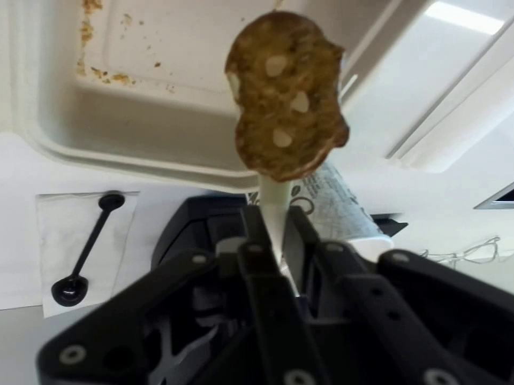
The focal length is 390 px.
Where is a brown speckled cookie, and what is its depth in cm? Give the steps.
Position in the image: (282, 67)
Edges: (234, 99), (337, 93)
Apparent size = √((337 - 234)² + (99 - 93)²) = 103 px
True size ≈ 3.5 cm
Distance = focal length · true size / apparent size = 390 · 3.5 / 103 = 13.3 cm
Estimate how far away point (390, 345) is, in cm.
7.7
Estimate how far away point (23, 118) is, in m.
0.19
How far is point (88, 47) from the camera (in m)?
0.21
